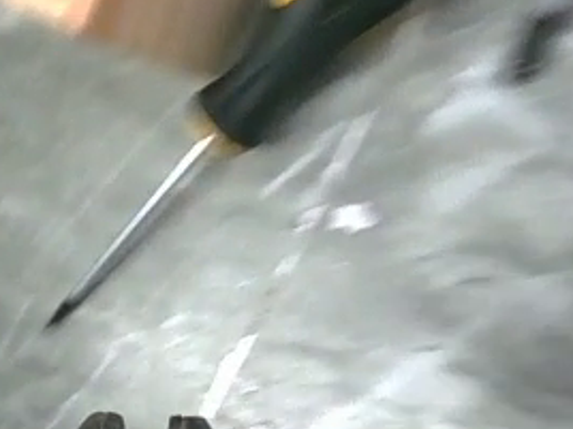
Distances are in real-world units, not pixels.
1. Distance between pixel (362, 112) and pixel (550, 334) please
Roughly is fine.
62 mm
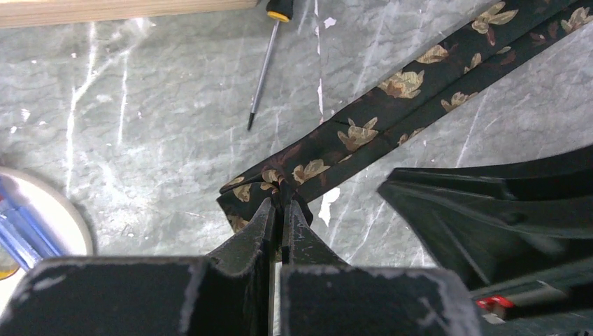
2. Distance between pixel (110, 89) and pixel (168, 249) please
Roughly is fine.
121 mm
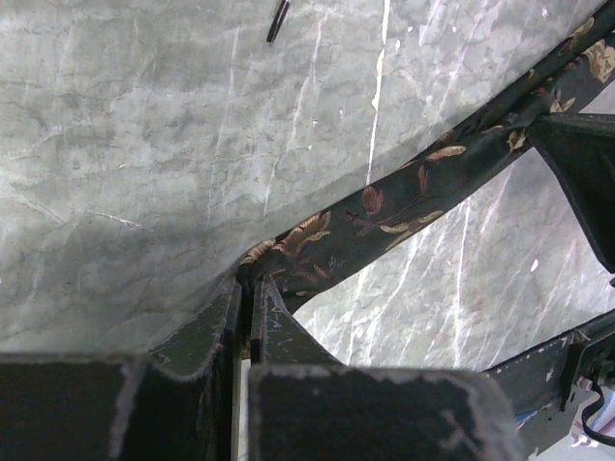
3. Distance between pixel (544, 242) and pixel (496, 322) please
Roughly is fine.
67 mm
